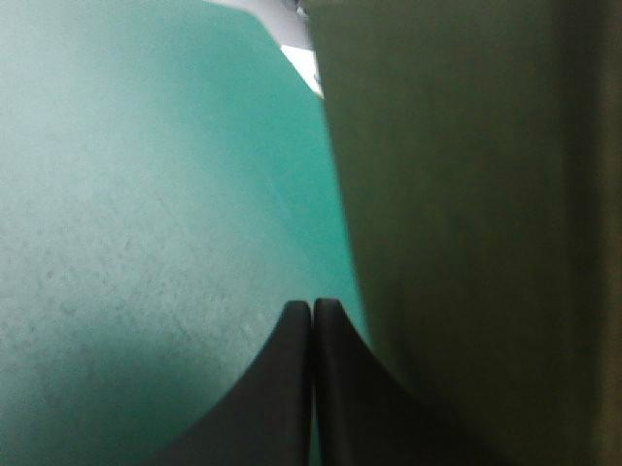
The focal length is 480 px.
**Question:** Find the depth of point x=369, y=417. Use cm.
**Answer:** 6.9 cm

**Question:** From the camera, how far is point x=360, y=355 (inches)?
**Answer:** 3.5 in

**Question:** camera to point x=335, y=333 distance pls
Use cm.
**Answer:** 9.7 cm

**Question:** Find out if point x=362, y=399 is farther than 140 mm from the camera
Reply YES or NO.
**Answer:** NO

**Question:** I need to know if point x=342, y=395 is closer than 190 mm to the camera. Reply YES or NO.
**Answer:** YES

